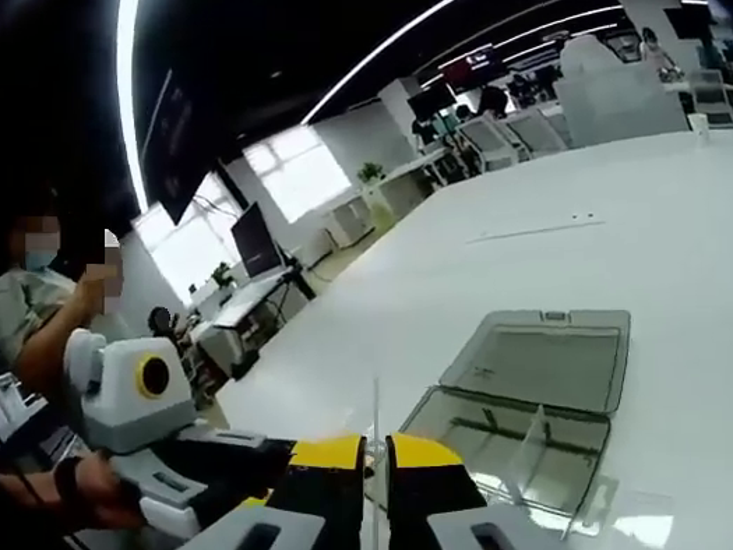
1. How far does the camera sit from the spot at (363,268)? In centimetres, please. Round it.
87 cm
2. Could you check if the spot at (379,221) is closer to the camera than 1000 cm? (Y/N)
Y
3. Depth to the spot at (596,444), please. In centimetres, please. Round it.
13 cm
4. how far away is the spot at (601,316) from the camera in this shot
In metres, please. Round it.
0.21 m
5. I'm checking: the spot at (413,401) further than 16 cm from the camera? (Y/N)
Y
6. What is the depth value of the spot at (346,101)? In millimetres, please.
5252 mm
